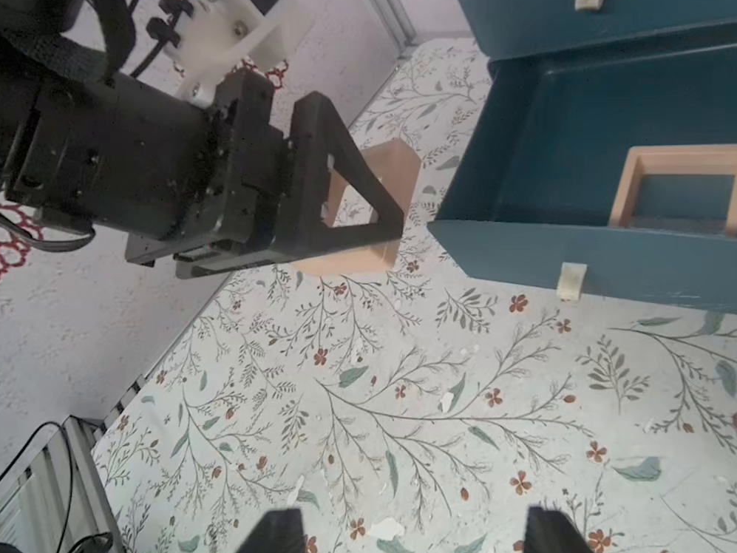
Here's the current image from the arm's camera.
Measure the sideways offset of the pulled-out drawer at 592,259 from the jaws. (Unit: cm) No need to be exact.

Right: 10 cm

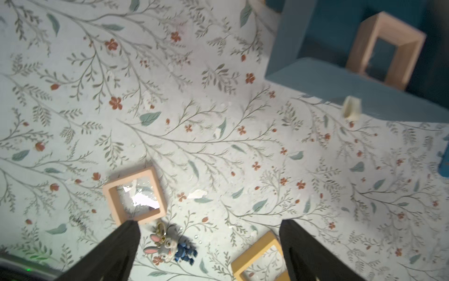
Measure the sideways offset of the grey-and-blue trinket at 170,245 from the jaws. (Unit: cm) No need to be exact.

Left: 6 cm

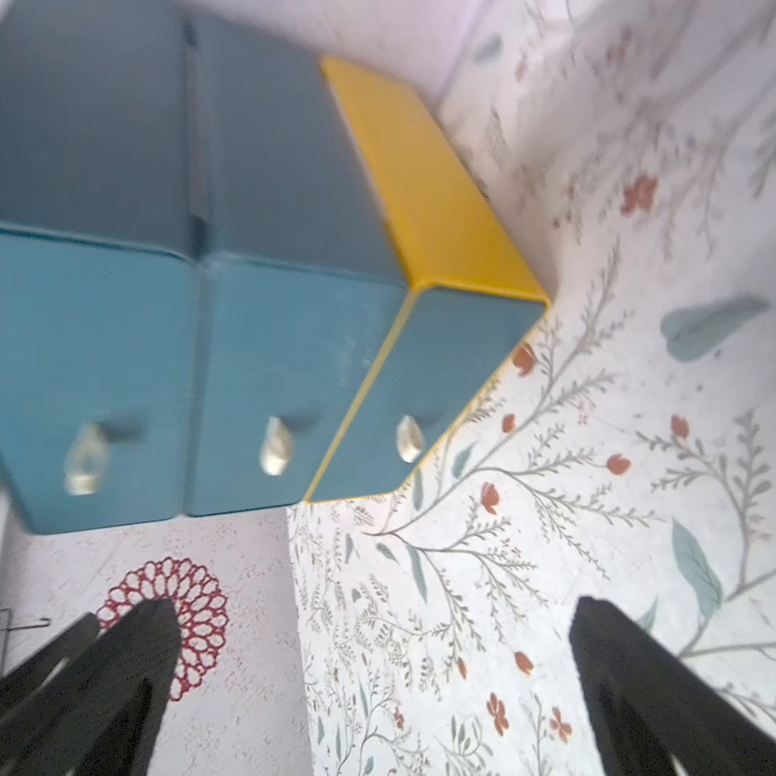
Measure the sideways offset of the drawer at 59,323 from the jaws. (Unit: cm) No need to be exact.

Left: 9 cm

